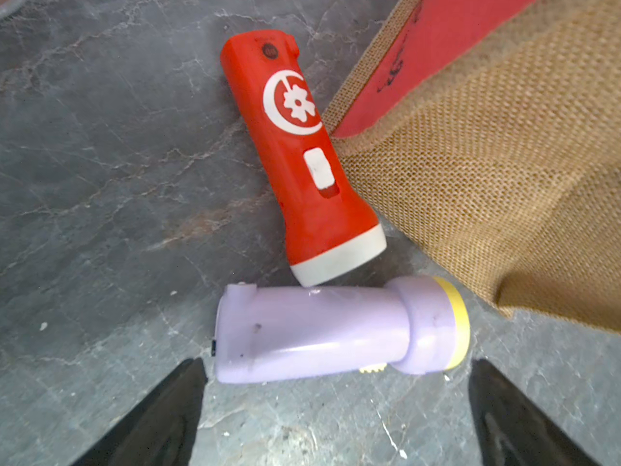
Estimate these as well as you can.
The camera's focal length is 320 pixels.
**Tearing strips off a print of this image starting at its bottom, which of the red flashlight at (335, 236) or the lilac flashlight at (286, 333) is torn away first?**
the lilac flashlight

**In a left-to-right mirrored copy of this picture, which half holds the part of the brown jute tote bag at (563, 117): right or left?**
left

